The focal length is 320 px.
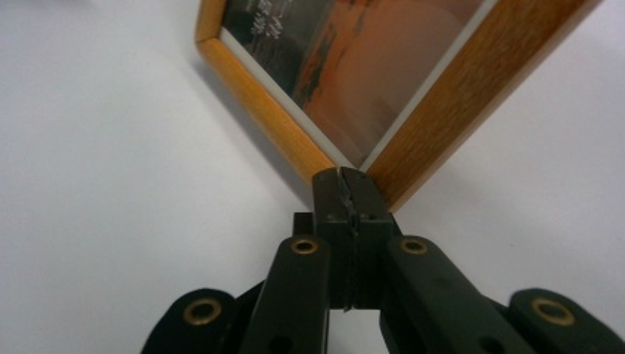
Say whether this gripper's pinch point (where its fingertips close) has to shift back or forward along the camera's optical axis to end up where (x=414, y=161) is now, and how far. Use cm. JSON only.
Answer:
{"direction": "back", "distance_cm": 3.2}

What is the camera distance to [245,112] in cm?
15.1

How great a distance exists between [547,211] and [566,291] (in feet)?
0.105

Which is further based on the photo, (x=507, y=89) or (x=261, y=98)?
(x=261, y=98)

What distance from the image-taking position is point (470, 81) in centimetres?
7.6

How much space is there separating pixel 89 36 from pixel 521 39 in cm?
19.3

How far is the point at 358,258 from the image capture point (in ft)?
0.237

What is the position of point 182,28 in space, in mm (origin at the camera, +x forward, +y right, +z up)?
(175, -71, 81)

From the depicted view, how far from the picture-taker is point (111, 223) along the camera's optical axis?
0.119 m

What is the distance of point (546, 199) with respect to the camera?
135 mm

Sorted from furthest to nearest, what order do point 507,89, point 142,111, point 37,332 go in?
point 142,111, point 37,332, point 507,89

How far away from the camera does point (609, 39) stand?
193 mm

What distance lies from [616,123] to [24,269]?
262 mm

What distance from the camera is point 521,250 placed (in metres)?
0.123

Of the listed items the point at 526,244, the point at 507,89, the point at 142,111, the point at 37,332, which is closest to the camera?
the point at 507,89

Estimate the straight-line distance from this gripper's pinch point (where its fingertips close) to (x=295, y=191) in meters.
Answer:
0.023

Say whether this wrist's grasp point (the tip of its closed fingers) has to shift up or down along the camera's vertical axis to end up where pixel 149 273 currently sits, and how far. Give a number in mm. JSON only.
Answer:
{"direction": "down", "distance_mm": 27}

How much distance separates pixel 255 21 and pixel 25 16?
13.6 centimetres

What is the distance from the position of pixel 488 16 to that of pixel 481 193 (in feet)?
0.272

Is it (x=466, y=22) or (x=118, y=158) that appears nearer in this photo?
(x=466, y=22)

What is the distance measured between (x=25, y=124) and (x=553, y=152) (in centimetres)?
23.6

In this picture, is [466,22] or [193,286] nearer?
[466,22]

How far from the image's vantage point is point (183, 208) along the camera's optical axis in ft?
0.407

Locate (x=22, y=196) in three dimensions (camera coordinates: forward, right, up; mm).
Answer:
(121, -110, -8)

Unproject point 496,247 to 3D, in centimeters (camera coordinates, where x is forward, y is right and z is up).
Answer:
(12.3, 7.1, -2.7)

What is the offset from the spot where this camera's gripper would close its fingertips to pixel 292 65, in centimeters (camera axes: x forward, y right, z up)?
(0.7, -1.6, 4.8)

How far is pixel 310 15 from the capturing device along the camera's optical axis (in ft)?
0.360
